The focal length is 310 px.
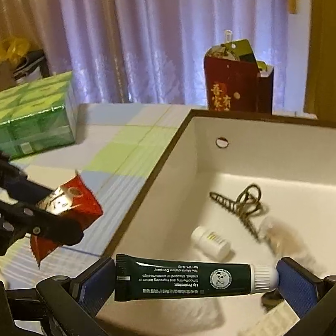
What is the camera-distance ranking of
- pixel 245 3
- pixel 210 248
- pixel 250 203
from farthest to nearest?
pixel 245 3 → pixel 250 203 → pixel 210 248

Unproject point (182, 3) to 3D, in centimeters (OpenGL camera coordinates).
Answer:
(5.6, 80.8, -137.3)

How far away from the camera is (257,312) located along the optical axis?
0.30 meters

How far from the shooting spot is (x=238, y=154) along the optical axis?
47.7cm

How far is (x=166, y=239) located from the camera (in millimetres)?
397

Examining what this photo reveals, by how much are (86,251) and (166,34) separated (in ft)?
4.37

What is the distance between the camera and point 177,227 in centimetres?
42.5

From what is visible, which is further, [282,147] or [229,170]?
[229,170]

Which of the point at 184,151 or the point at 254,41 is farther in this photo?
the point at 254,41

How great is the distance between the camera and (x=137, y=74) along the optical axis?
163.0cm

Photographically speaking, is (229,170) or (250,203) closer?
(250,203)

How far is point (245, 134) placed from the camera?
45.2cm

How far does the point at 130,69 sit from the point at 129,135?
106.9cm

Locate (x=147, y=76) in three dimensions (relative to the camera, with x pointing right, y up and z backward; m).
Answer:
(-0.116, 0.495, -1.635)

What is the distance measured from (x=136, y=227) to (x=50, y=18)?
65.75 inches

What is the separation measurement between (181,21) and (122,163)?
1.14m

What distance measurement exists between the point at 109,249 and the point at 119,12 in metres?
1.46

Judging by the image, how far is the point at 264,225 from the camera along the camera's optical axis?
0.37 metres

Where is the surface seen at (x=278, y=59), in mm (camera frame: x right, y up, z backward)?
(518, 531, -1368)

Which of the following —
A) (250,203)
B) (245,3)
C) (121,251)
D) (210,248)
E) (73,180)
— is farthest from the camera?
(245,3)

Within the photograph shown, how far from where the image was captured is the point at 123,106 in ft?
2.59

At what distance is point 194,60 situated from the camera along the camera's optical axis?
5.058ft

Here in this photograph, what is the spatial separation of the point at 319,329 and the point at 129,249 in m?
0.25
